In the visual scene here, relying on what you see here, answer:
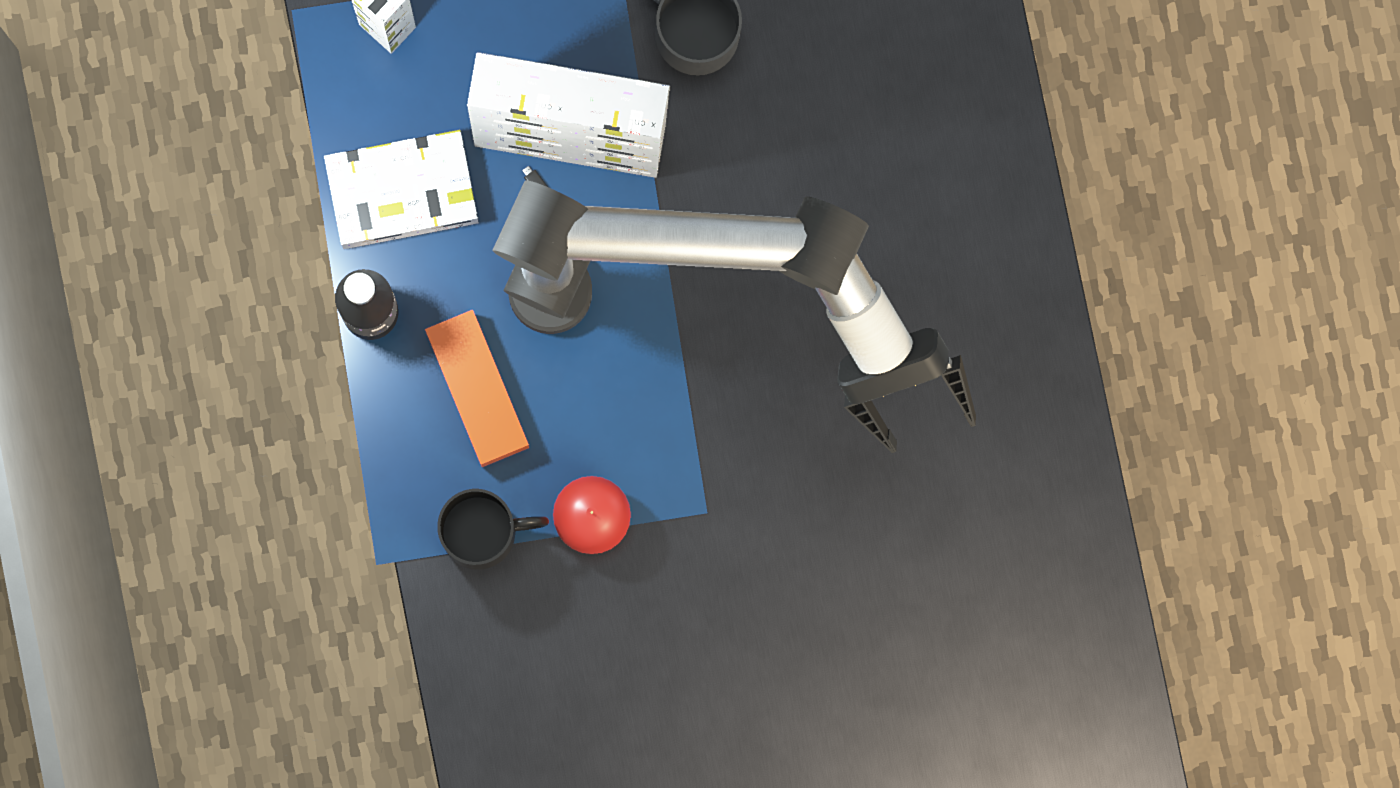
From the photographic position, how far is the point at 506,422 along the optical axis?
15.611 feet

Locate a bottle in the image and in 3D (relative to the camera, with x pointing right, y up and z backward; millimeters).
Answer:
(366,304), at (-340, 91, -4607)

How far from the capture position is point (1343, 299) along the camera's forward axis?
18.208 ft

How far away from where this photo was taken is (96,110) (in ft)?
18.15

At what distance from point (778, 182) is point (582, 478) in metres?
0.39

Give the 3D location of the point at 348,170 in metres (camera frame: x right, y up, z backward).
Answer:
(-0.372, 0.236, -4.776)

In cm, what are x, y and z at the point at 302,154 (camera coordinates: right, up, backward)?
(-48.7, 29.4, -553.5)

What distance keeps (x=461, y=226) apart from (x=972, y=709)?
0.75 metres

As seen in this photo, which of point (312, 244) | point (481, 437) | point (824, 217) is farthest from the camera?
point (312, 244)

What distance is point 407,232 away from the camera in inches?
188.13

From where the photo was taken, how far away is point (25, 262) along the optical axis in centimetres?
511.3

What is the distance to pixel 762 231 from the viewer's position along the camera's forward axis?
4317mm

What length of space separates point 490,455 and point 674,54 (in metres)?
0.47

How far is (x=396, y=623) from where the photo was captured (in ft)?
18.00

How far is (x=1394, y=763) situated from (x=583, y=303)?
1327 millimetres

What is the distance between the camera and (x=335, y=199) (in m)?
4.77

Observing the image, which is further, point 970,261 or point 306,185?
point 306,185

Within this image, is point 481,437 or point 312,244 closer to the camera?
point 481,437
